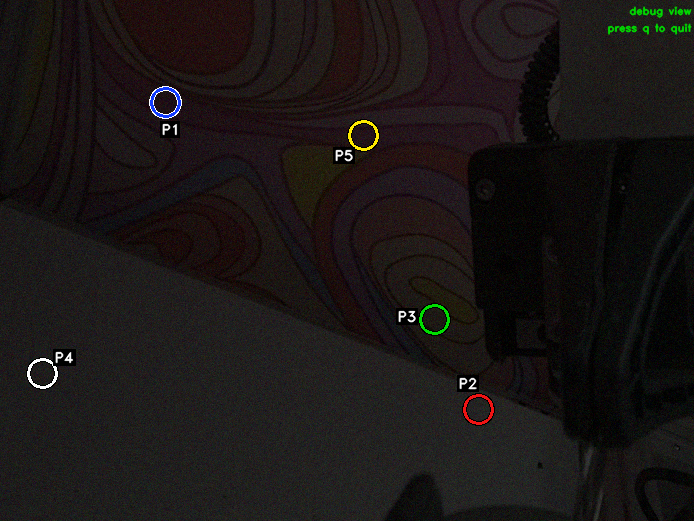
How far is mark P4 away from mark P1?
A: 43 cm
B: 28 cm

B

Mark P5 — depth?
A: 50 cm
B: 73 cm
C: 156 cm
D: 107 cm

B

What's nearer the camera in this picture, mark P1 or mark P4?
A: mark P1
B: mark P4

B

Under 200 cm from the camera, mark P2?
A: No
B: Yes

B

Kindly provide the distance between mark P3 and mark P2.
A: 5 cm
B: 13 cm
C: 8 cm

B

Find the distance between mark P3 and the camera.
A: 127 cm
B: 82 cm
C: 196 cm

B

